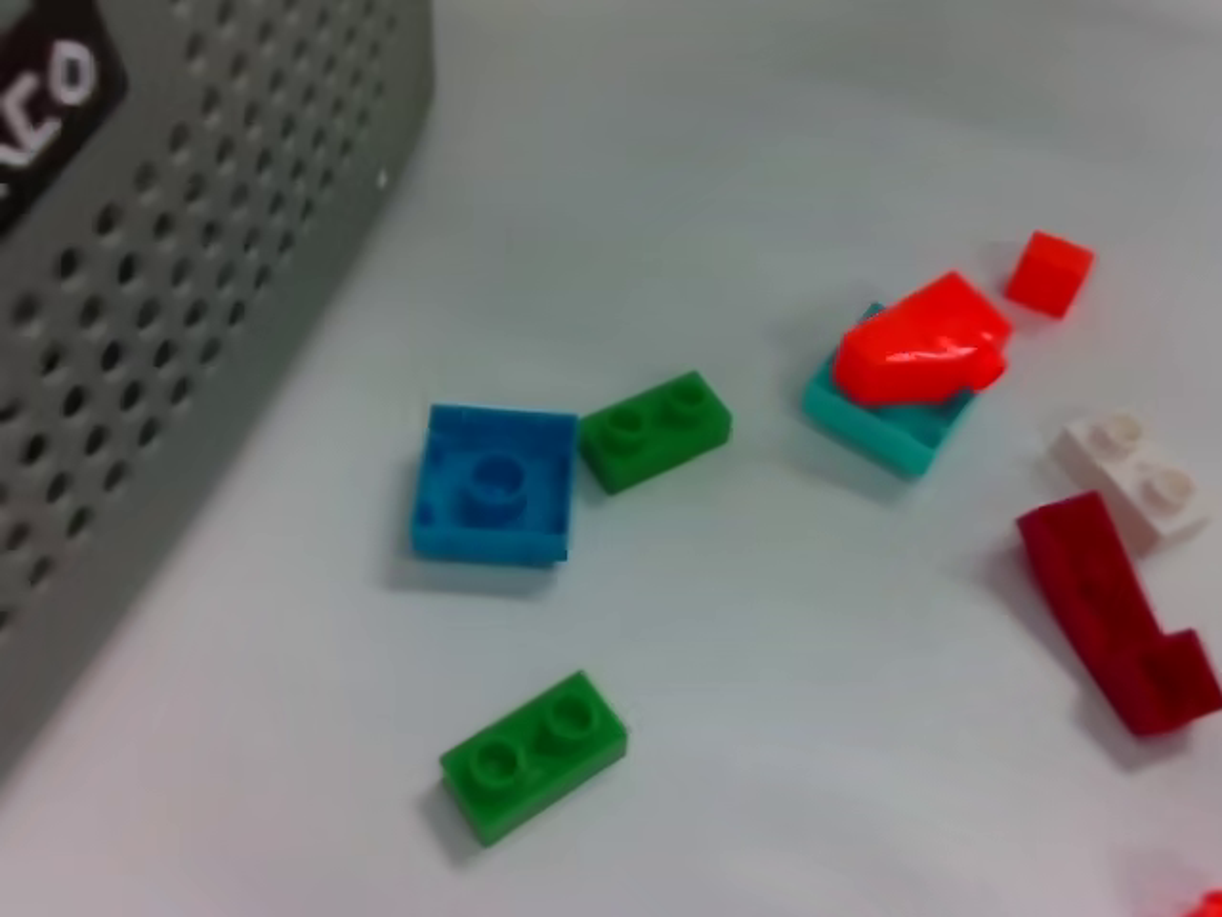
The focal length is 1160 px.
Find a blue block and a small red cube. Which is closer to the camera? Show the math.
Blue block: pixel (493, 491), depth: about 23.9 cm
Small red cube: pixel (1054, 266), depth: about 27.9 cm
Comparison: 23.9 < 27.9
Closer to the camera: blue block
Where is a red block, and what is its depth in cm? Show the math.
Position in the image: (1156, 677)
Edge pixels: (1072, 645), (1145, 597)
Span in pixels = sqrt((1145 - 1072)^2 + (645 - 597)^2) = 87 px
Physical span: about 1.7 cm
Depth = focal length * physical span / span in pixels = 1160 * 1.7 / 87 = 22.7 cm
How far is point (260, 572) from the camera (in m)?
0.234
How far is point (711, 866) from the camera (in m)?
0.205
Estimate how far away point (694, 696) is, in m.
0.223
